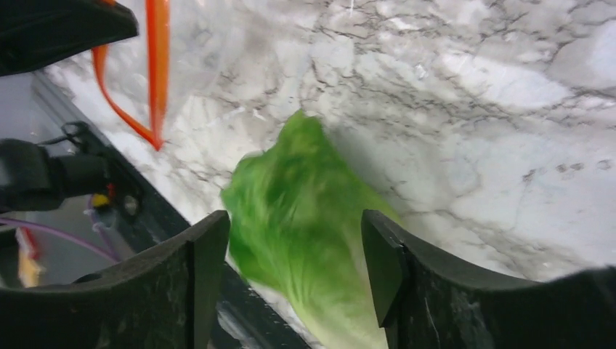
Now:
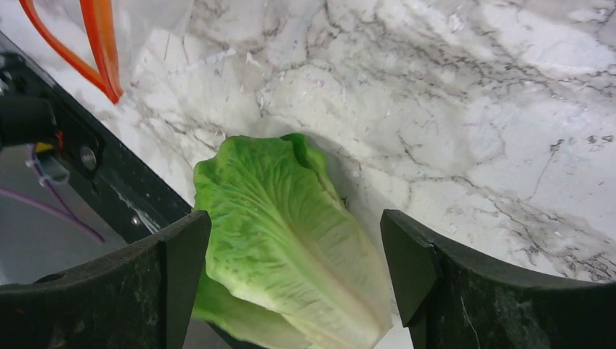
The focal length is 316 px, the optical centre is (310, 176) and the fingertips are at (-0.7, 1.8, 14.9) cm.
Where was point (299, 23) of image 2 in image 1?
[293, 82]
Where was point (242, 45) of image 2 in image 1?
[249, 103]
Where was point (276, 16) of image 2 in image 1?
[275, 78]
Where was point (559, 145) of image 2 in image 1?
[531, 175]
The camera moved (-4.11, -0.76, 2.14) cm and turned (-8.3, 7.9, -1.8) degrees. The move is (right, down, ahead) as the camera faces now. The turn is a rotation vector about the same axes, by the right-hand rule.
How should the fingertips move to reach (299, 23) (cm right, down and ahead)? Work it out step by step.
Match in image 1: (293, 82)
Lens distortion: small
Without the rotation = (293, 82) rotated by (8.3, -7.9, 1.8) degrees = (250, 26)
Parallax in x = 250 − 299 = -49 px
Pixels from centre = 250 − 310 = -60 px
Depth = (focal length × move right − pixels from centre × move ahead) / parallax = (316 × (-4.11) − (-60) × 2.14) / (-49) = (-1298.76 − (-128.4)) / (-49) = -1170.36 / (-49) = 23.9 cm
Right of the camera = (x − centre x) × depth / focal length = (299 − 310) × 23.9 / 316 = -0.8 cm
Down from the camera = (y − centre y) × depth / focal length = (23 − 176) × 23.9 / 316 = -11.6 cm
Offset = (right, down, depth) − fingertips = (-0.8, -11.6, 23.9) − (-0.7, 1.8, 14.9) = (-0.1, -13.4, 9.0) cm
If I closed now, would that point be between the fingertips? no
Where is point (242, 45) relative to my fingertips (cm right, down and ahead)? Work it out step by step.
Match in image 1: (249, 103)
Lens distortion: small
Without the rotation = (249, 103) rotated by (8.3, -7.9, 1.8) degrees = (201, 46)
Parallax in x = 201 − 242 = -41 px
Pixels from centre = 201 − 310 = -109 px
Depth = (focal length × move right − pixels from centre × move ahead) / parallax = (316 × (-4.11) − (-109) × 2.14) / (-41) = (-1298.76 − (-233.26)) / (-41) = -1065.5 / (-41) = 26.0 cm
Right of the camera = (x − centre x) × depth / focal length = (242 − 310) × 26.0 / 316 = -5.6 cm
Down from the camera = (y − centre y) × depth / focal length = (45 − 176) × 26.0 / 316 = -10.8 cm
Offset = (right, down, depth) − fingertips = (-5.6, -10.8, 26.0) − (-0.7, 1.8, 14.9) = (-4.9, -12.6, 11.1) cm
If I closed now, would that point be between the fingertips? no
